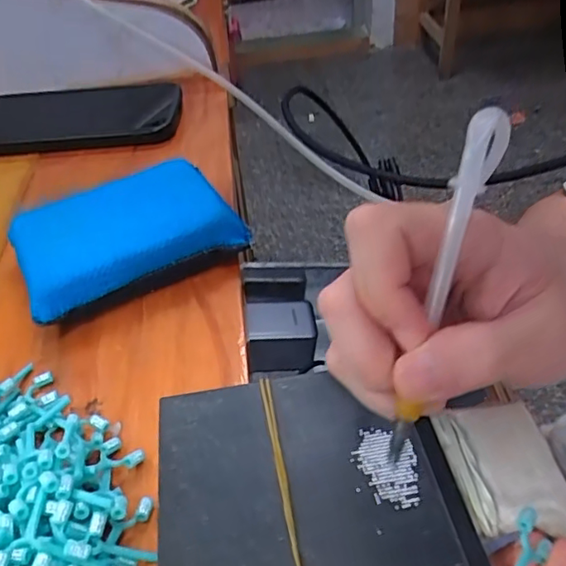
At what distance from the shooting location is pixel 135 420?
0.24 m

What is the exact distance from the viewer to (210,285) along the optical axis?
11.77 inches

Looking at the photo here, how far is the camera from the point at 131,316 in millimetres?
284

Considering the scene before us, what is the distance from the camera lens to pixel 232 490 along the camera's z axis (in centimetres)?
21.0

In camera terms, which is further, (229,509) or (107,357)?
(107,357)

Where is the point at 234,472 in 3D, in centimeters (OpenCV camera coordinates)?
(-1.8, 7.2, 21.6)

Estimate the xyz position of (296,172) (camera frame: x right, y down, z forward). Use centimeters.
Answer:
(4.5, -36.2, 185.2)

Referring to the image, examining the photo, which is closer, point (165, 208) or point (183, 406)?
point (183, 406)

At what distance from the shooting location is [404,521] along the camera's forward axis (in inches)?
7.77

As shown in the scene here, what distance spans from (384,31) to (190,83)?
7.272ft

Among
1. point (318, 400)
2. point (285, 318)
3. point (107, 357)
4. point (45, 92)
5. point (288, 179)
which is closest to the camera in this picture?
point (318, 400)

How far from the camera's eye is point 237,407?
0.24 metres

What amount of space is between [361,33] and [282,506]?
103.37 inches

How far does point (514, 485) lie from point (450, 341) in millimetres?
70

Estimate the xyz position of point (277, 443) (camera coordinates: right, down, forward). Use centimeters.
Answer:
(-0.2, 6.4, 22.4)

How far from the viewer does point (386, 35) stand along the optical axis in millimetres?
2427

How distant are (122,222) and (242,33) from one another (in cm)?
230.8

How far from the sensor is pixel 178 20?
1.482 ft

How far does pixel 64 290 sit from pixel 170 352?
0.06 m

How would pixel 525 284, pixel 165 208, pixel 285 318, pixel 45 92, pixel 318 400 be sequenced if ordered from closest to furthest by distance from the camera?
pixel 525 284
pixel 318 400
pixel 165 208
pixel 45 92
pixel 285 318

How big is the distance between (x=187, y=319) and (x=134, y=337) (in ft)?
0.09

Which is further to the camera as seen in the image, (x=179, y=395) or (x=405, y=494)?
(x=179, y=395)

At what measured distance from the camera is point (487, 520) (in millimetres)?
198
